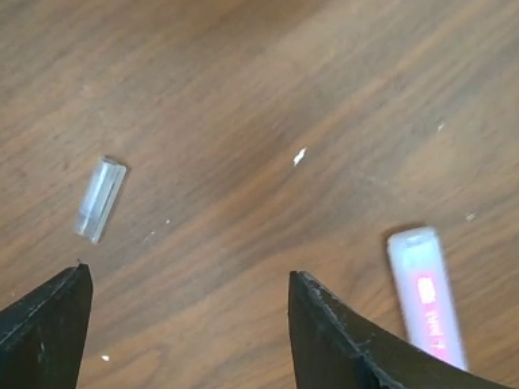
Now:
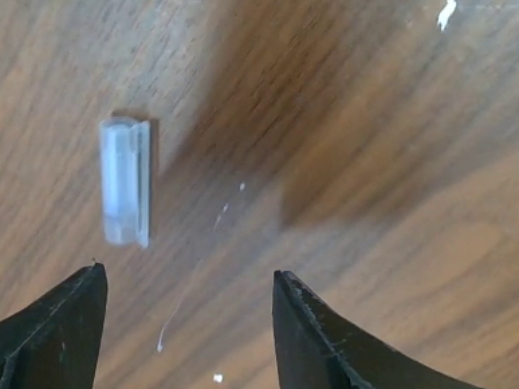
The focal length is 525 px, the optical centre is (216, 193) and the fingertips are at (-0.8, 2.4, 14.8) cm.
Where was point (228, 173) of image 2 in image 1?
[162, 211]
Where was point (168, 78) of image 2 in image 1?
[147, 145]
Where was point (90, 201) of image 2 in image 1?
[69, 205]
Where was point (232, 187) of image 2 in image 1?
[161, 220]
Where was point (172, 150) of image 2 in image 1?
[133, 188]
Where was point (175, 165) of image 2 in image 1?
[131, 197]
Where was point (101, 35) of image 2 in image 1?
[117, 110]
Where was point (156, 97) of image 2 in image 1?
[136, 154]
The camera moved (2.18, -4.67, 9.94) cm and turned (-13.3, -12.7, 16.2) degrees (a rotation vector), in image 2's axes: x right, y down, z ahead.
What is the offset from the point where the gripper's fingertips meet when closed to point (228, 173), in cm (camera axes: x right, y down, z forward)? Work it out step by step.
Same point in image 1: (162, 211)
Lens distortion: small
Corrected for the turn = (162, 211) rotated by (13.3, 12.7, -16.2) degrees = (268, 87)
Parallax in y = 87 - 173 = -86 px
Pixels from centre = 87 - 193 = -106 px
Depth = (focal length · move down - pixels from centre · move ahead) / parallax = (525 · (-4.67) - (-106) · 9.94) / (-86) = (-2451.75 - (-1053.64)) / (-86) = -1398.11 / (-86) = 16.3 cm
Right of the camera = (x - centre x) · depth / focal length = (228 - 216) · 16.3 / 525 = 0.4 cm
Down from the camera = (y - centre y) · depth / focal length = (173 - 193) · 16.3 / 525 = -0.6 cm
Offset = (right, down, depth) - fingertips = (0.4, -0.6, 16.3) - (-0.8, 2.4, 14.8) = (1.2, -3.0, 1.5) cm
Between the fingers? no
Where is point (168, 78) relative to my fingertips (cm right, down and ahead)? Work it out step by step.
Same point in image 1: (147, 145)
Lens distortion: small
Corrected for the turn = (147, 145) rotated by (13.3, 12.7, -16.2) degrees = (234, 25)
Parallax in x = 234 - 168 = 66 px
Pixels from centre = 234 - 216 = 18 px
Depth = (focal length · move right - pixels from centre · move ahead) / parallax = (525 · 2.18 - 18 · 9.94) / 66 = (1144.5 - 178.92) / 66 = 965.58 / 66 = 14.6 cm
Right of the camera = (x - centre x) · depth / focal length = (168 - 216) · 14.6 / 525 = -1.3 cm
Down from the camera = (y - centre y) · depth / focal length = (78 - 193) · 14.6 / 525 = -3.2 cm
Offset = (right, down, depth) - fingertips = (-1.3, -3.2, 14.6) - (-0.8, 2.4, 14.8) = (-0.5, -5.6, -0.2) cm
Between the fingers? no
